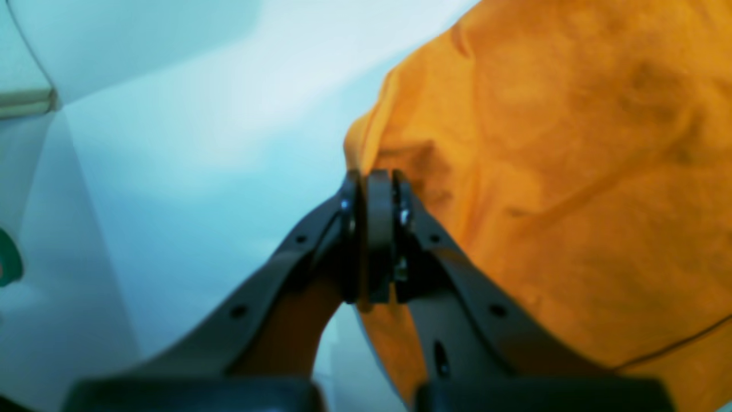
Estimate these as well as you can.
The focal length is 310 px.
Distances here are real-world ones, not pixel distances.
range point [282, 184] to point [581, 173]:
159 mm
range point [704, 47] to point [128, 63]:
291 mm
range point [432, 239] to point [83, 150]:
235 mm
camera range to point [432, 239]:
89 mm
point [128, 63] range from camera:
175 mm
point [581, 173] distance from lens:
150 mm
point [83, 150] z-depth:
198 mm
more distant: point [282, 184] or point [446, 22]:
point [282, 184]
